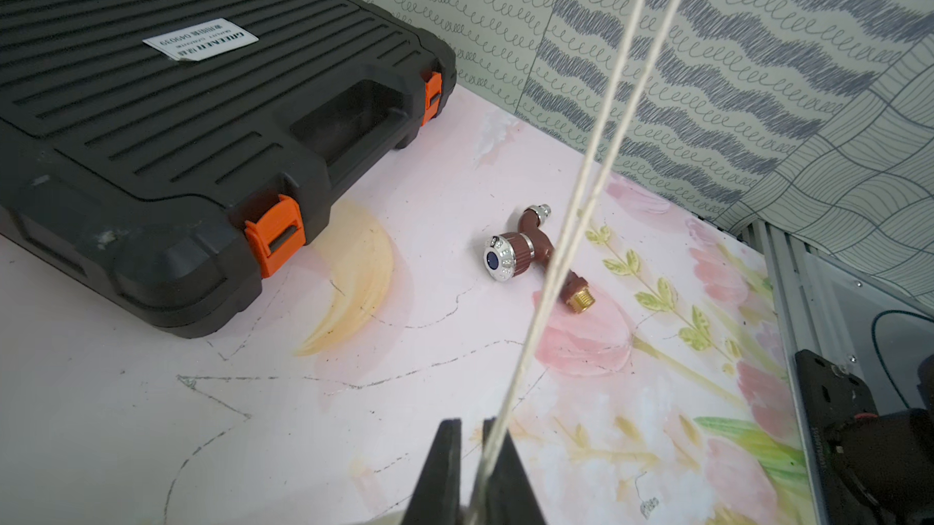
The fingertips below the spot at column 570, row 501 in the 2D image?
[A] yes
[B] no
B
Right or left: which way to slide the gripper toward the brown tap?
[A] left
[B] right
B
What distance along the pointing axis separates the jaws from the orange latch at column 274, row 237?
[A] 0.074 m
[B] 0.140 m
B
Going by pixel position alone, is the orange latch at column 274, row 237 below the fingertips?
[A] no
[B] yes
A
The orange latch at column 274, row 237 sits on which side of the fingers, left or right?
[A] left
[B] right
A
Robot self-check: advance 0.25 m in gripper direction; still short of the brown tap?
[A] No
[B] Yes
A
